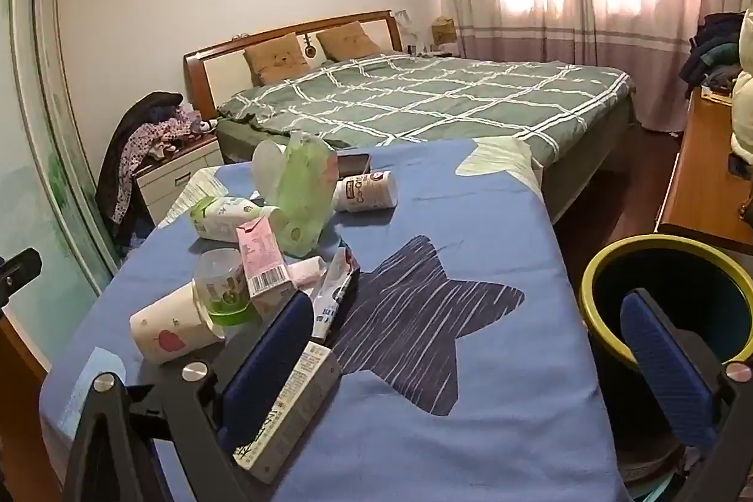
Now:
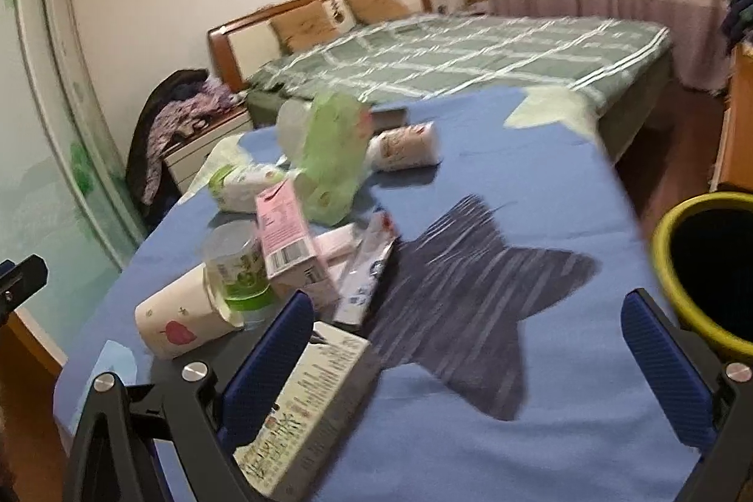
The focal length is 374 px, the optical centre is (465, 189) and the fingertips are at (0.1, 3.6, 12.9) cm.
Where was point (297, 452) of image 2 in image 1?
[274, 435]
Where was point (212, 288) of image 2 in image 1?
[201, 304]
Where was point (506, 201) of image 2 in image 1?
[451, 242]
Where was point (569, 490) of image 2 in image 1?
[490, 472]
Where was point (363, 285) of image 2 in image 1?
[327, 307]
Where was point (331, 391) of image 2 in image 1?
[302, 388]
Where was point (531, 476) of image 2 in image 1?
[459, 460]
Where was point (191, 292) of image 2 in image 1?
[183, 305]
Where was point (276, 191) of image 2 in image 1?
[255, 225]
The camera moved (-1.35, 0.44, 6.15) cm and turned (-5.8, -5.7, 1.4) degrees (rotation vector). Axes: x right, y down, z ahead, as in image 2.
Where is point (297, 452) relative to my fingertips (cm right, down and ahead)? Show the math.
Match in image 1: (274, 435)
Lens distortion: noticeable, but triangulation still works here
With the camera's turn undone = (274, 435) rotated by (5.8, 5.7, -1.4) degrees = (333, 379)
Shift in y = 379 - 452 = -73 px
Pixels from centre = 379 - 189 = 190 px
Depth = (focal length · move down - pixels from centre · move ahead) / shift = (374 · 0.44 - 190 · 6.15) / (-73) = (164.56 - 1168.5) / (-73) = -1003.94 / (-73) = 13.8 cm
Right of the camera ≈ -8.4 cm
Down from the camera ≈ 13.2 cm
Offset = (right, down, depth) - fingertips = (-8.4, 13.2, 13.8) - (0.1, 3.6, 12.9) = (-8.5, 9.6, 0.9) cm
Is that point where the fingertips would close? no
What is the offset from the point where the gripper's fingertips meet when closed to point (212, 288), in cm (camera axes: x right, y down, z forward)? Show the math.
Match in image 1: (201, 304)
Lens distortion: too large to triangulate
Depth by eye ≈ 22.9 cm
Right of the camera ≈ -19.3 cm
Down from the camera ≈ 7.5 cm
Offset = (right, down, depth) - fingertips = (-19.3, 7.5, 22.9) - (0.1, 3.6, 12.9) = (-19.4, 3.9, 10.0) cm
Is that point where the fingertips would close? no
